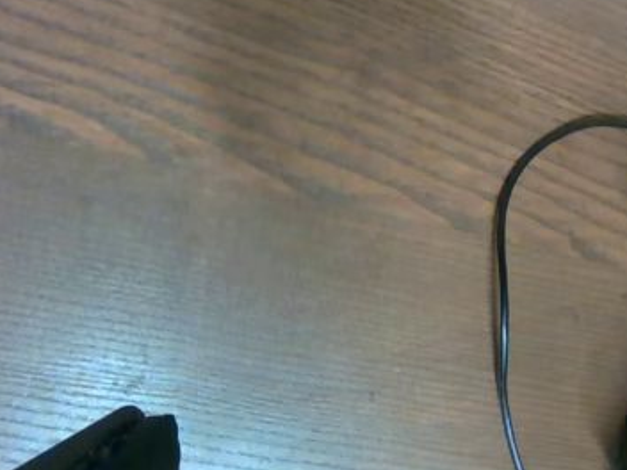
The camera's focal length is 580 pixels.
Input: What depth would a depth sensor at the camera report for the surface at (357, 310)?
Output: 31.2 cm
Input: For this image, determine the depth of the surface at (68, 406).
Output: 29.1 cm
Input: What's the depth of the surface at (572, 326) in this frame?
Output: 33.4 cm
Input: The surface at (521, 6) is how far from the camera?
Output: 32.2 cm
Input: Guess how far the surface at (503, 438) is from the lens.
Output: 32.9 cm
